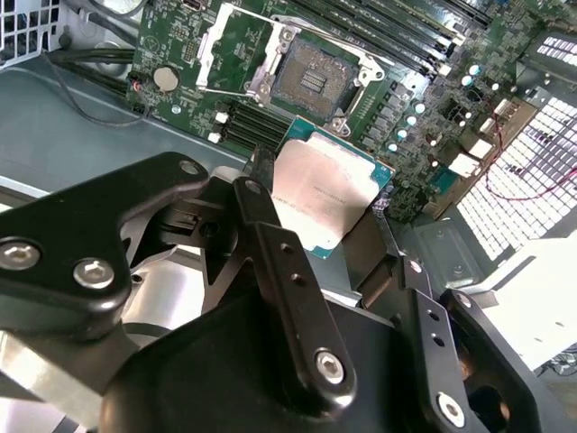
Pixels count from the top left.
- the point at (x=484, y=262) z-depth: 10.5 inches
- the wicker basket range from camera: no wicker basket in this image
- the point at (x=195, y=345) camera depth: 2.4 inches
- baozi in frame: false
